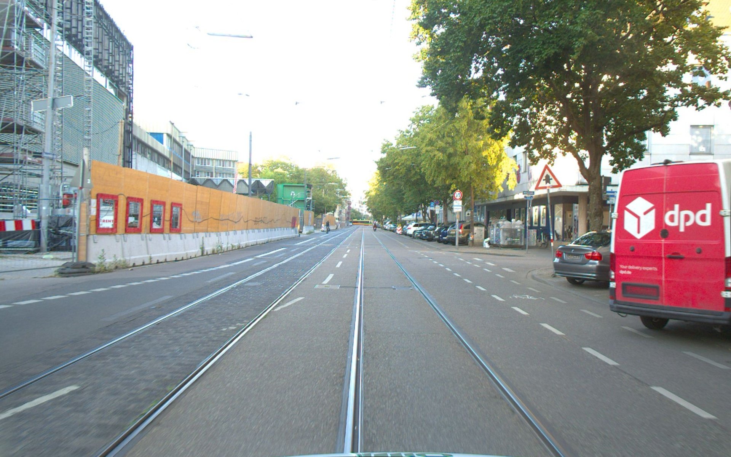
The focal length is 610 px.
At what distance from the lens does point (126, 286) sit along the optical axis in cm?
1351

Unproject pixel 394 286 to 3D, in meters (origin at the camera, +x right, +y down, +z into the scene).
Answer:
(0.53, 1.36, 14.26)

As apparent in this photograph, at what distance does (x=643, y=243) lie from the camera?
916cm

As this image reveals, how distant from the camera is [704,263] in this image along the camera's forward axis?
27.7 ft

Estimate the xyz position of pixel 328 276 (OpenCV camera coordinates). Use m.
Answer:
(-1.15, 1.32, 16.49)

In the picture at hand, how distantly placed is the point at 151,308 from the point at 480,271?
1184 cm

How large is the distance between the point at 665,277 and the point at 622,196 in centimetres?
136

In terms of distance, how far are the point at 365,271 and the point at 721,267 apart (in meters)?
11.5

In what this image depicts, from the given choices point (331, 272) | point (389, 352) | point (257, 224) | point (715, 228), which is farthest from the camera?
point (257, 224)

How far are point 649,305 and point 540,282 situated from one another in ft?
24.9

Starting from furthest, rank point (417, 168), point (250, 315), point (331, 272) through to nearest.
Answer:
point (417, 168)
point (331, 272)
point (250, 315)

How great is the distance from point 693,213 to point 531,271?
1180 centimetres

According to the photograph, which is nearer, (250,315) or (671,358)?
(671,358)

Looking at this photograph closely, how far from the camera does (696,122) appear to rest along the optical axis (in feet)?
109

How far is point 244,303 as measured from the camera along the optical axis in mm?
10915

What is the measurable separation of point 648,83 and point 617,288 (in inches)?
365

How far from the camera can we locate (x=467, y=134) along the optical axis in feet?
133

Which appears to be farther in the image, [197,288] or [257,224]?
[257,224]

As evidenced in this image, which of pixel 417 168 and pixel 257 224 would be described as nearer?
pixel 257 224

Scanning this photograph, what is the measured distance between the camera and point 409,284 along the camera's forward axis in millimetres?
14927

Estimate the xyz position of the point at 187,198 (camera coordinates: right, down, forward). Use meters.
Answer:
(-7.68, -1.03, 25.72)

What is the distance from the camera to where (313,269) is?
19.1 meters

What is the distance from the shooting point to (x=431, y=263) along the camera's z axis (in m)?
22.9
